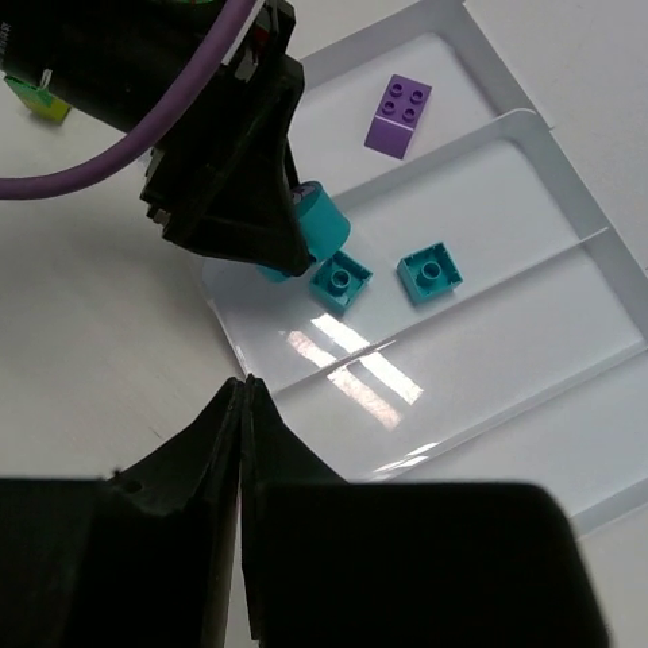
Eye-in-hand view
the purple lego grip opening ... 3 cm.
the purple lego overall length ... 6 cm.
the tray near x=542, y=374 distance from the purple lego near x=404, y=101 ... 22 cm.
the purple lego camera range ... 39 cm.
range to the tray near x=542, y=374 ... 36 cm.
